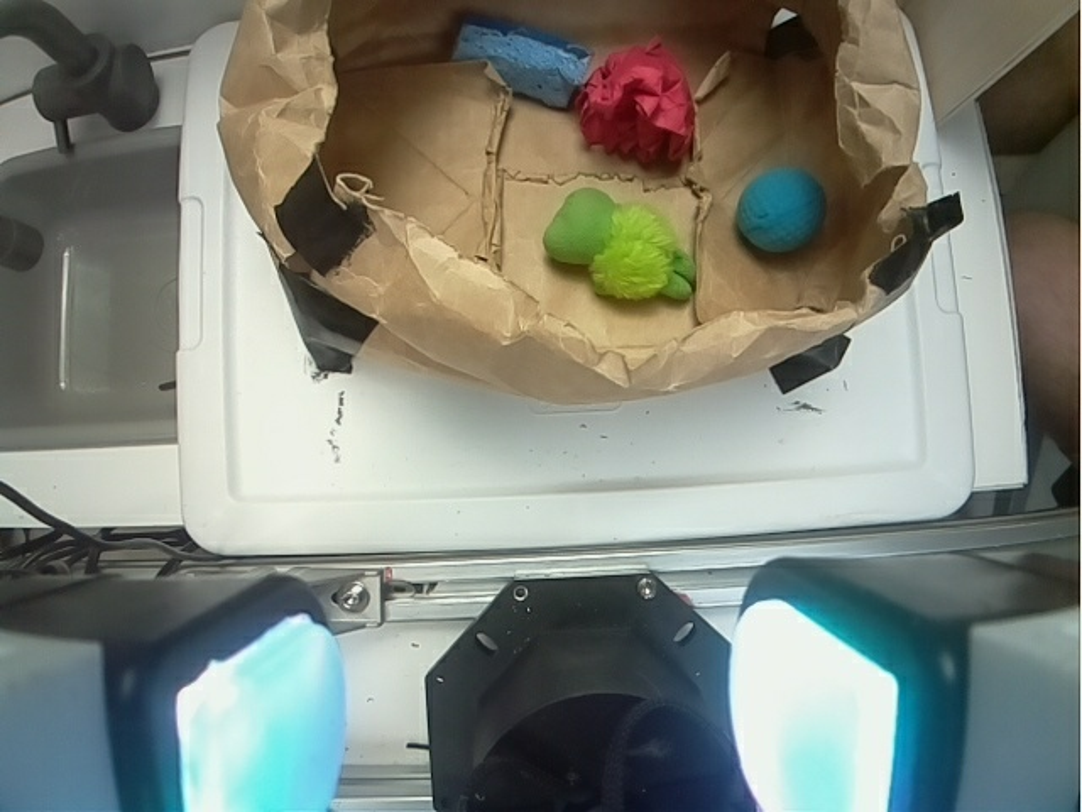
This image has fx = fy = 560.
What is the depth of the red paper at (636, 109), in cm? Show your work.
Physical size ≈ 5.4 cm
Endpoints: (582, 129), (690, 91)
Apparent size = √((690 − 582)² + (129 − 91)²) = 114 px
Distance from the camera = focal length × physical size ÷ apparent size = 560 × 5.4 ÷ 114 = 26.5 cm
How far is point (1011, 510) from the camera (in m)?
0.272
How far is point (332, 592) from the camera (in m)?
0.275
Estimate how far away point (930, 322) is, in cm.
27.7
